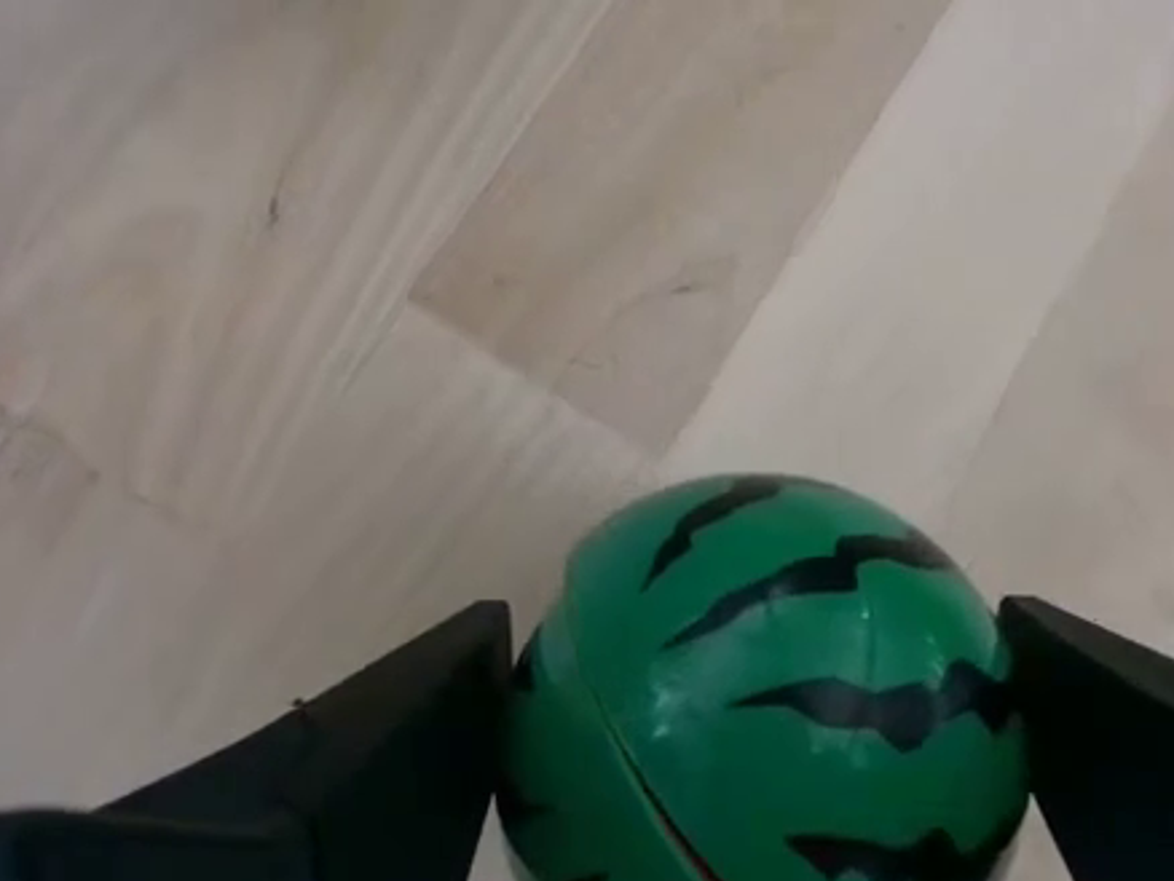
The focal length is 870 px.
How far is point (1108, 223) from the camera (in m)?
0.17
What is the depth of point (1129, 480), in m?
0.17
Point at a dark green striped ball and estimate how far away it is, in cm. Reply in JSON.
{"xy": [762, 710], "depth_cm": 7.7}
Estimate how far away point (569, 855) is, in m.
0.08
